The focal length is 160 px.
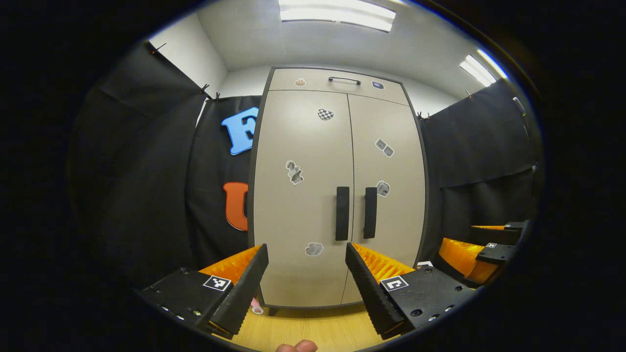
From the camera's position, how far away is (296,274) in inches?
13.49

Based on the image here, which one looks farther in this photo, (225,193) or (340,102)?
(225,193)

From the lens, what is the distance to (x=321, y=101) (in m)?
0.413

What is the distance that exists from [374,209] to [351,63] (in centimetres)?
211.6

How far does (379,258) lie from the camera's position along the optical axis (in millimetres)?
106

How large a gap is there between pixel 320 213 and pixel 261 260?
0.836 feet

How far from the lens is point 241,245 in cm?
72.7

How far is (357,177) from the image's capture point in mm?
386

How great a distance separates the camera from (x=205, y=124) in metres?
0.792

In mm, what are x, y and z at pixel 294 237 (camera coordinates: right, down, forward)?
(-44, 166, 357)

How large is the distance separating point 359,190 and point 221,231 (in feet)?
2.521

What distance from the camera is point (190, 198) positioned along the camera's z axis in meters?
0.682

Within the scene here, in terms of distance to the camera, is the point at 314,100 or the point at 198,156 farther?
the point at 198,156

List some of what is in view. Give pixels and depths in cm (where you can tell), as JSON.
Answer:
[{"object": "top drawer", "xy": [337, 80], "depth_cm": 43.4}, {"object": "wooden floor", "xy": [313, 328]}, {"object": "double-door shoe cabinet", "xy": [337, 195], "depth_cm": 35.0}]

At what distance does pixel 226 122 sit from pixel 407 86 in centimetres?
210.2

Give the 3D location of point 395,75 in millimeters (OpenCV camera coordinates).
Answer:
(1141, -1603, 1447)

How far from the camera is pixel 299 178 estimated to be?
0.377 meters

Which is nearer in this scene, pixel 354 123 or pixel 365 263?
pixel 365 263
